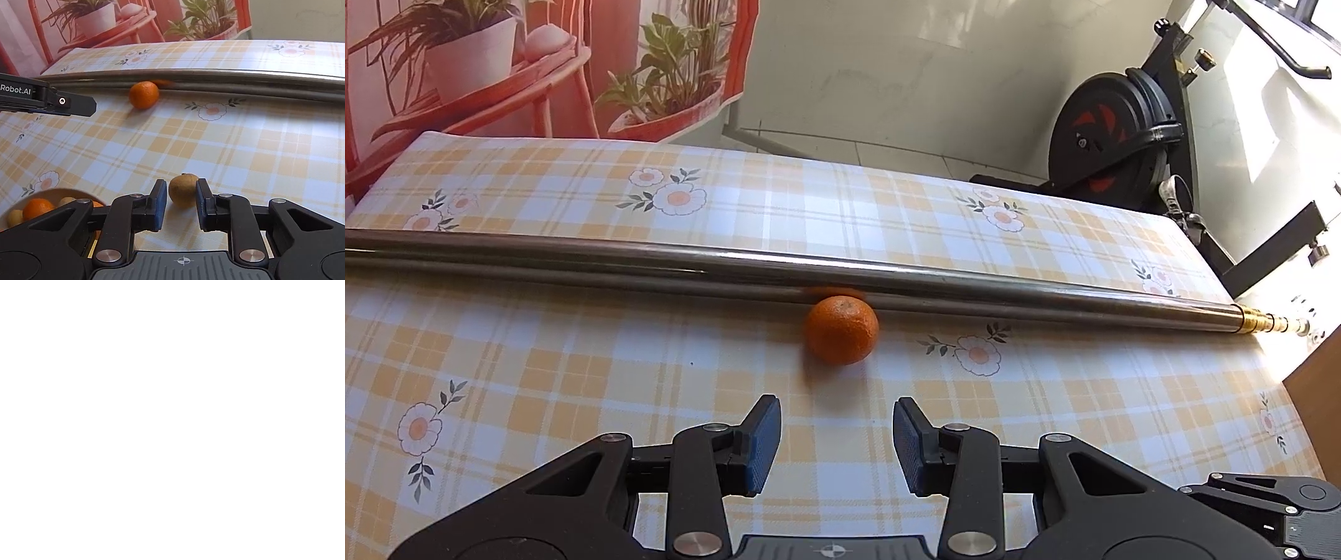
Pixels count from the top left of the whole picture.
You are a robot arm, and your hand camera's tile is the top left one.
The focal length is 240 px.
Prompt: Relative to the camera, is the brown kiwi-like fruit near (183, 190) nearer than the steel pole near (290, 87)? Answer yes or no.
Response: yes

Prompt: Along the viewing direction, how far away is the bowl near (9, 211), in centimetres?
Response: Depth: 20 cm.

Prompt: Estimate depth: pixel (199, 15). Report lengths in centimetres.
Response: Roughly 90 cm from the viewpoint.

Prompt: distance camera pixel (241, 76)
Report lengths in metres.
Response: About 0.25 m.

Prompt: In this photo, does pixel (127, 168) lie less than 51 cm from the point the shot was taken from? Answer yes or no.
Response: yes

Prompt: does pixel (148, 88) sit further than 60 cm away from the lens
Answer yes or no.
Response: no

